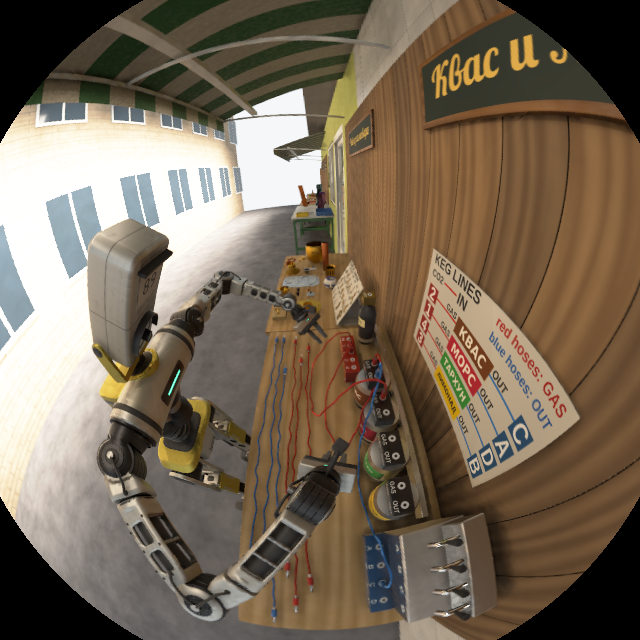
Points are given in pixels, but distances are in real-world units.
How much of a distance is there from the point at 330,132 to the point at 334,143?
713 mm

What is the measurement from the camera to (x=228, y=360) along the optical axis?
2084mm

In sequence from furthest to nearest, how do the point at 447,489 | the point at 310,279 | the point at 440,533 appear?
the point at 310,279, the point at 447,489, the point at 440,533

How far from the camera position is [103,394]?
332 mm

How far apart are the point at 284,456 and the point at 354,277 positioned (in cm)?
109.4

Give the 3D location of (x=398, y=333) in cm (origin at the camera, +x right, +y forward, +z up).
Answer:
(35.4, 95.0, -6.1)

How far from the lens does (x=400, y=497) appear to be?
372 mm

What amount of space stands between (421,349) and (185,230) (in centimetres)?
704.2

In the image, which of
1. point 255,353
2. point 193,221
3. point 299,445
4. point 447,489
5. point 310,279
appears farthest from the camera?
point 193,221

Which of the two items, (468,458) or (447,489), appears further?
(447,489)

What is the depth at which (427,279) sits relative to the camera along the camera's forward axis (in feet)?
2.055

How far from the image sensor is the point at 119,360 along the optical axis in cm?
28.9

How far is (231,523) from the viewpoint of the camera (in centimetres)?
89.8

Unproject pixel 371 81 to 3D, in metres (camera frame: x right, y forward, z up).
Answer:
(0.286, 0.676, 1.323)

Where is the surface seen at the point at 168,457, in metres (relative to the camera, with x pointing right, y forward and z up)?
(-0.492, 0.497, -0.446)

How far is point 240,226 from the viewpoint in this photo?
722.5 cm

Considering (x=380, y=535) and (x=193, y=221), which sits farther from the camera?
(x=193, y=221)

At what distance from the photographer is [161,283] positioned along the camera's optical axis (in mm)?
3830

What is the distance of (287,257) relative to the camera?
236.0 centimetres

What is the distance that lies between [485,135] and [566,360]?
1.397 ft

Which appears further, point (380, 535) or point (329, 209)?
point (329, 209)

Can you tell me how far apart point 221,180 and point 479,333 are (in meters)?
10.267

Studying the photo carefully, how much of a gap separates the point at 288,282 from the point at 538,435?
185.8 centimetres
